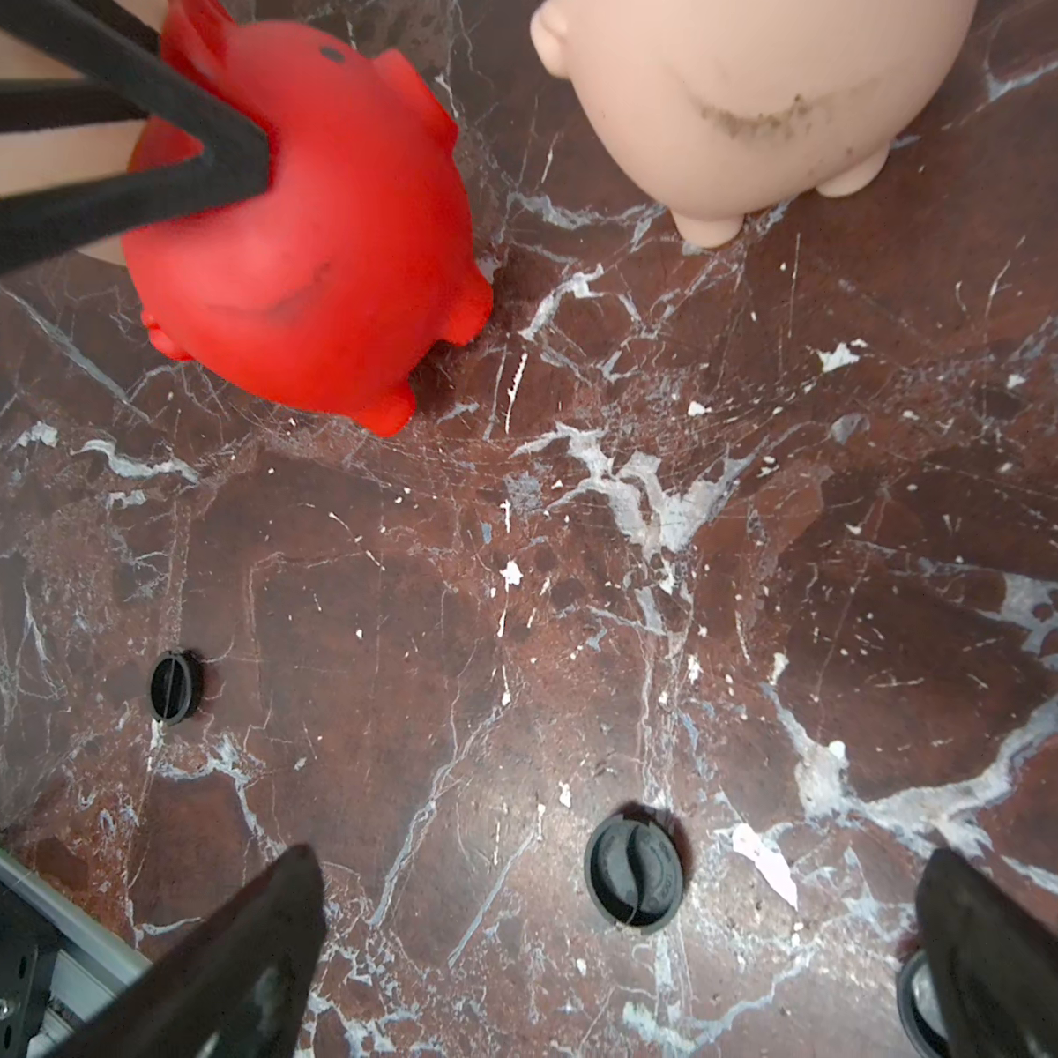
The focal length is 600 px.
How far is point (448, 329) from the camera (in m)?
0.231
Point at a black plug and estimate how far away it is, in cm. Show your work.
Location: (635, 875)
Endpoints: (593, 897), (676, 846)
Size in the image = √((676 − 593)² + (897 − 846)²) = 97 px
Real size ≈ 3.5 cm
Distance from the camera = focal length × real size / size in the image = 600 × 3.5 / 97 = 21.6 cm
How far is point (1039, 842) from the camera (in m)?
0.168
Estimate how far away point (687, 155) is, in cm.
16.5
